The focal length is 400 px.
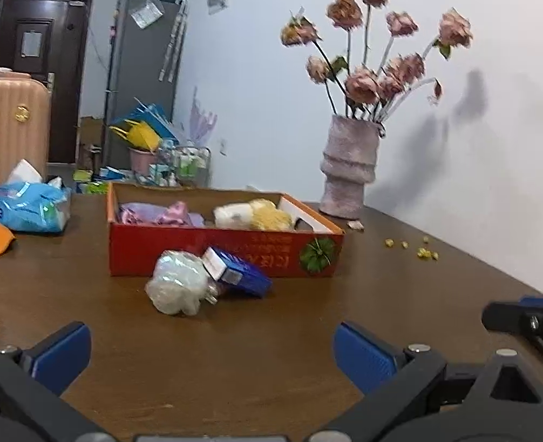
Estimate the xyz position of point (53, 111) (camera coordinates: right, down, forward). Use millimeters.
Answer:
(-2555, -1331, 4174)

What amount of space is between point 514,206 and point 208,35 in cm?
229.4

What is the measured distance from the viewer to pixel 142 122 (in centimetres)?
282.7

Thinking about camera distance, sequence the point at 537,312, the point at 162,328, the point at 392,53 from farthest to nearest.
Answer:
the point at 392,53 → the point at 162,328 → the point at 537,312

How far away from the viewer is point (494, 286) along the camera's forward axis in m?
0.678

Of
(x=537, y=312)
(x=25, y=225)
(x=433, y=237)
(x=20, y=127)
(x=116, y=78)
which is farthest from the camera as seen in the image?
(x=116, y=78)

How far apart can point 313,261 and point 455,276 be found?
12.42 inches

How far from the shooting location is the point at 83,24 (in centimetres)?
400.9

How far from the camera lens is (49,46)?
3.908 m

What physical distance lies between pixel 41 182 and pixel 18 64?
14.728ft

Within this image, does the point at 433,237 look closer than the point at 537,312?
No

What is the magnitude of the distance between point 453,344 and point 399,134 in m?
0.752

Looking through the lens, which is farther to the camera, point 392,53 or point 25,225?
point 392,53

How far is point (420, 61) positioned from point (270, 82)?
102.2 centimetres

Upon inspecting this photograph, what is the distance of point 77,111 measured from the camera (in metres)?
4.317

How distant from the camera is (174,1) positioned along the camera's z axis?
115.74 inches

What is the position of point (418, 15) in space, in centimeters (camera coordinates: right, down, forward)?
(42.8, -56.7, 97.3)

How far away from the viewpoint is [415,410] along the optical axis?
0.251ft

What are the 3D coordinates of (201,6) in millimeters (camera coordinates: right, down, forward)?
(-470, -1574, 2622)

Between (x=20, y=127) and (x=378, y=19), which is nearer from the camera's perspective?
(x=20, y=127)

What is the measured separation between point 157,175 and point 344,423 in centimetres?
263.4

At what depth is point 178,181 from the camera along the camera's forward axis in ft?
7.734

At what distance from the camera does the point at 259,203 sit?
711mm
